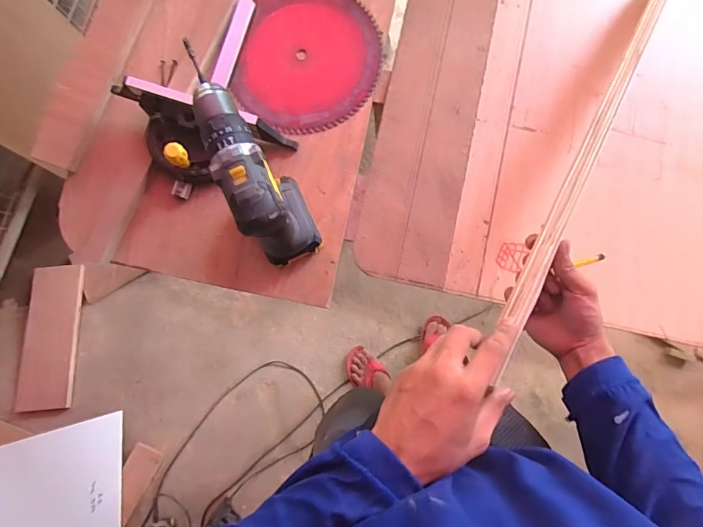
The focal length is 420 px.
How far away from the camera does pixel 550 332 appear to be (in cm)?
48.2

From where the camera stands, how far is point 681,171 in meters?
0.594

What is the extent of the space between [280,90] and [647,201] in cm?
55.4

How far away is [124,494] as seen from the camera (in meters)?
1.214

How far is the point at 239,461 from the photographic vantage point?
125.3cm

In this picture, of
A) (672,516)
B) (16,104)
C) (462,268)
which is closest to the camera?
(672,516)

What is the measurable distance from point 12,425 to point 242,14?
141.0cm

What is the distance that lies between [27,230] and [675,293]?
1716 millimetres

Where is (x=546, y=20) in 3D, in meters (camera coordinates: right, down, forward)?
(0.289, -0.360, 0.623)

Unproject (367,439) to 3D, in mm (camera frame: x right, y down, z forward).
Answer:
(13, 144, 343)

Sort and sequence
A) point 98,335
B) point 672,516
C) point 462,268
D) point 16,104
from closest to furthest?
1. point 672,516
2. point 462,268
3. point 16,104
4. point 98,335

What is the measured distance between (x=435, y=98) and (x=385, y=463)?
1.648ft

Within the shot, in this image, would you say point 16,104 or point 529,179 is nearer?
point 529,179

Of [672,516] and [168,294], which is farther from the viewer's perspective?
[168,294]

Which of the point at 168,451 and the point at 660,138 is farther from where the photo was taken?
the point at 168,451

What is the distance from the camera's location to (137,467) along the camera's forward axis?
4.024ft

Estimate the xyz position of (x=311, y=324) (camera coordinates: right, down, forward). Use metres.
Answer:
(-0.133, 0.206, 1.407)

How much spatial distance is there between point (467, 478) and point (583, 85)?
55.7 cm

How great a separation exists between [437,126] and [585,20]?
26.8cm

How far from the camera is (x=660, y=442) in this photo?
1.280 ft

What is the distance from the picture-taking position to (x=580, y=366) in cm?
45.9

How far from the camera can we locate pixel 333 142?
61.9cm

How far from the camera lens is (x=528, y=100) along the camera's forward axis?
2.012ft
